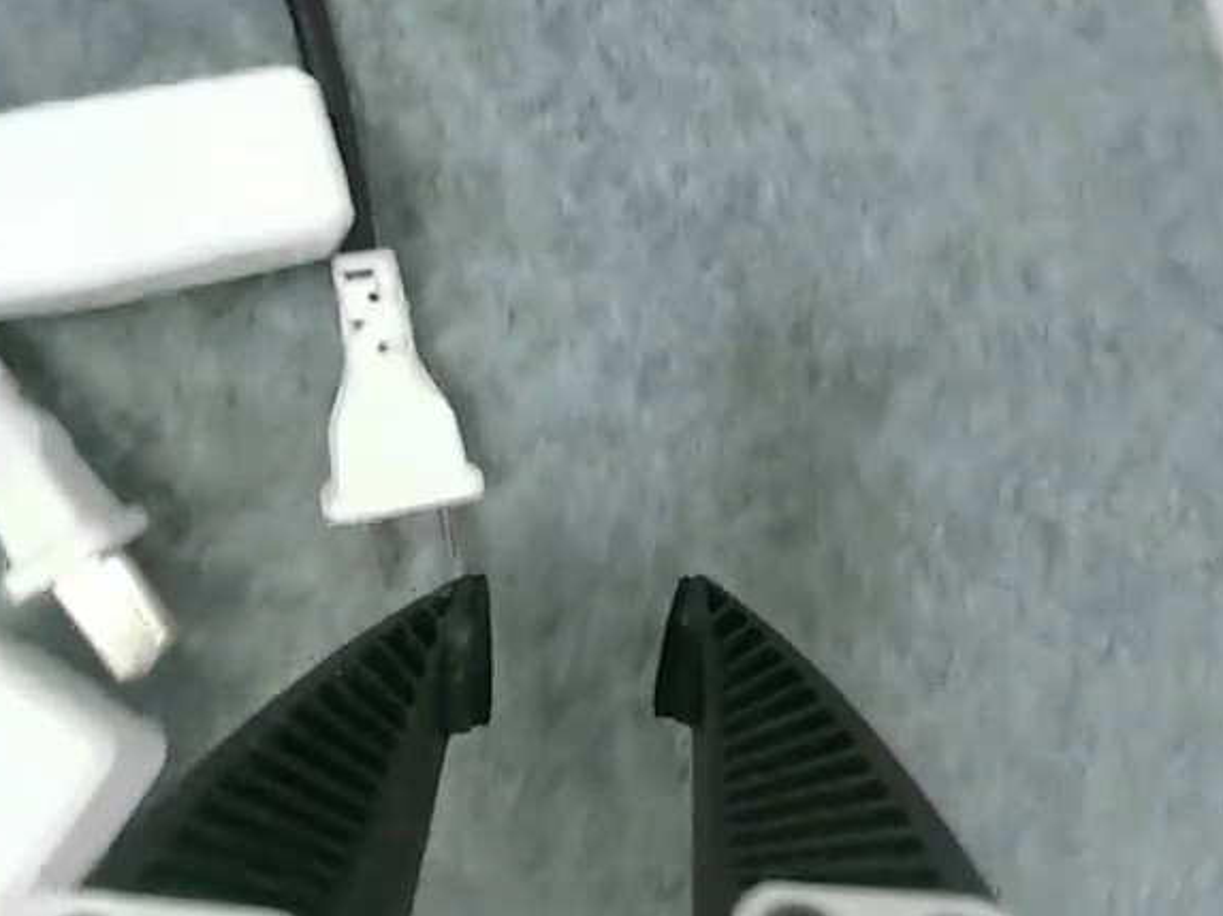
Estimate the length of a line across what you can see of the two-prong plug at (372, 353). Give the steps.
Actual size ≈ 4.1 cm
Edge pixels: (351, 252), (406, 513)
Size in pixels = sqrt((406 - 351)^2 + (513 - 252)^2) = 267 px
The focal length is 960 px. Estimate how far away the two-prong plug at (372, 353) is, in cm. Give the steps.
Distance from the camera = focal length * actual size / size in pixels = 960 * 4.1 / 267 = 14.7 cm
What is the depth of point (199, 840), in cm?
8.2
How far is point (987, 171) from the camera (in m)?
0.200
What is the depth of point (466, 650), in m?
0.115
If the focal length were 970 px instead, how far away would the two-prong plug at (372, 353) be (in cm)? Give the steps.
Distance from the camera = focal length * actual size / size in pixels = 970 * 4.1 / 267 = 14.9 cm
